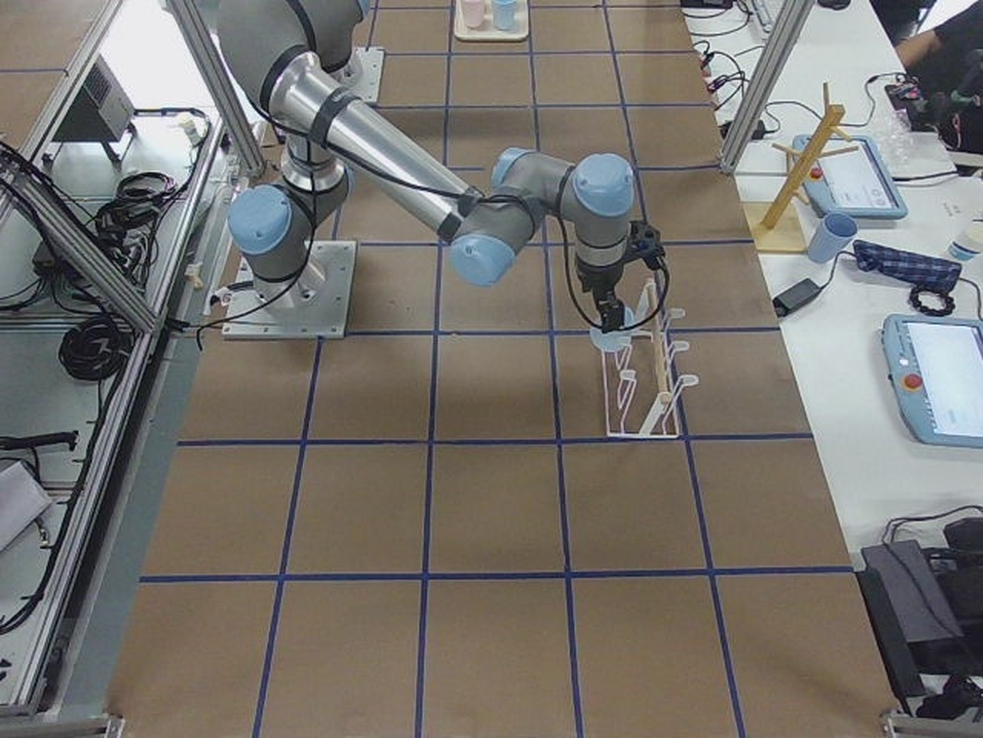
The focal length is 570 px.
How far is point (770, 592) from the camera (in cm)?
92.4
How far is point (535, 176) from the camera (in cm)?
75.7
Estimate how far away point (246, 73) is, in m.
0.681
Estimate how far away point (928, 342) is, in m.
1.209
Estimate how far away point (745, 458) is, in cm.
103.4
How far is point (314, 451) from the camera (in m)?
1.054
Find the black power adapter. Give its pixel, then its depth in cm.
(794, 297), 127.9 cm
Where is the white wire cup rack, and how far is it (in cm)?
(641, 386), 110.7 cm
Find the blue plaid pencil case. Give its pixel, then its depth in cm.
(879, 260), 131.9 cm
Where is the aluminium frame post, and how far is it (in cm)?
(787, 26), 110.3 cm
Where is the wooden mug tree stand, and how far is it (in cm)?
(781, 225), 139.7 cm
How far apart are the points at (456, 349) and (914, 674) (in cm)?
92.6
